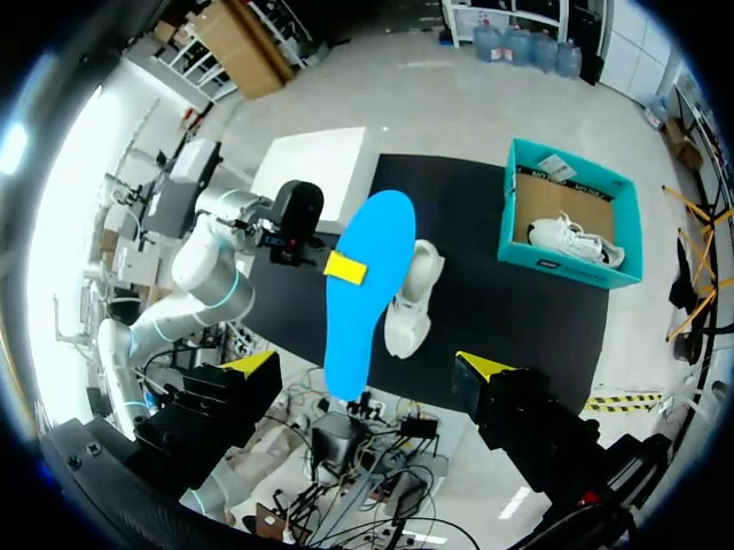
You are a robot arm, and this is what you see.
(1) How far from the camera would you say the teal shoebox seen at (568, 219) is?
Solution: 43.7 cm
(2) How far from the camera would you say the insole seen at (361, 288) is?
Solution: 26.0 cm
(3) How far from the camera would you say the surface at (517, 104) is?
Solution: 135.6 cm
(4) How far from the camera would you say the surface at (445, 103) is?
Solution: 156.9 cm
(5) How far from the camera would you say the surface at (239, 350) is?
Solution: 169.4 cm
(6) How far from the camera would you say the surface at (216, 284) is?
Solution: 35.1 cm
